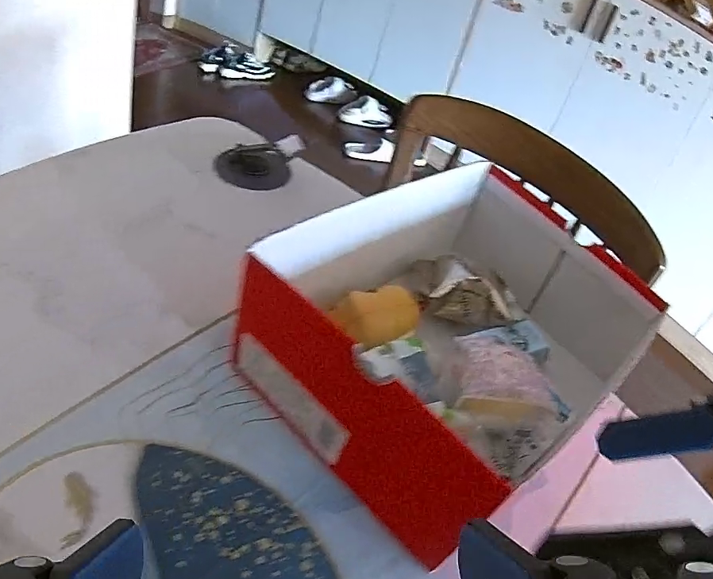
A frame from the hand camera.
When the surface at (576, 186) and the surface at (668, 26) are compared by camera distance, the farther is the surface at (668, 26).
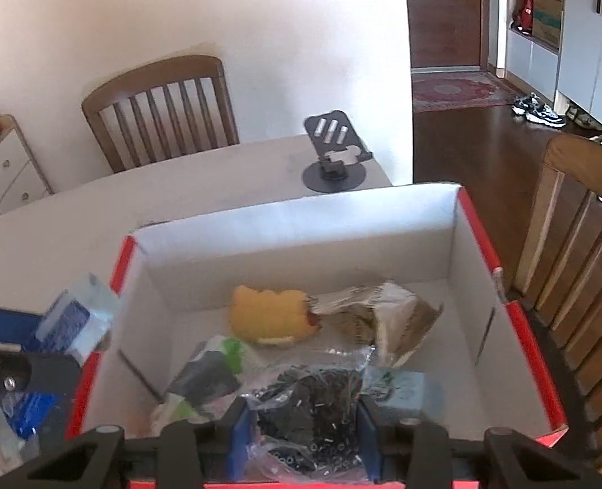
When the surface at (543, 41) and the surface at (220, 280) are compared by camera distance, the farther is the surface at (543, 41).
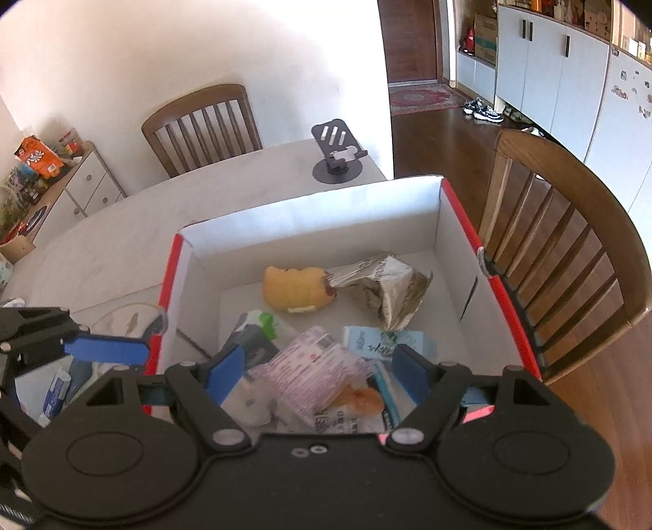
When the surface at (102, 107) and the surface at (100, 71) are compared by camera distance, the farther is the surface at (102, 107).
